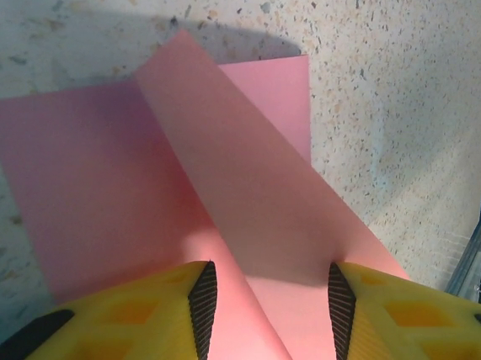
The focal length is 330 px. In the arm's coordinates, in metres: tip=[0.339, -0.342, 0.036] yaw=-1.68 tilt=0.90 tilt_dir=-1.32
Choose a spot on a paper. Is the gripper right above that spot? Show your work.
Paper: pixel (251, 192)
Spot straight below the gripper: (251, 268)
Error right in the picture ~ -0.001 m
Error up in the picture ~ 0.024 m
Picture right, in the arm's axes = (cos(yaw), sin(yaw)) = (cos(-1.68), sin(-1.68)) = (-0.109, -0.994)
Picture up, in the arm's axes = (-sin(yaw), cos(yaw)) = (0.994, -0.109)
Move = error right * picture right + error up * picture up = -0.001 * (-0.109, -0.994) + 0.024 * (0.994, -0.109) = (0.024, -0.002) m
Goal = tip + move = (0.339, -0.342) + (0.024, -0.002) = (0.363, -0.344) m
Length of the move = sqrt(0.024**2 + (-0.002)**2) = 0.024 m
Lined up (within 0.02 m)? 0.024 >= 0.02, so no
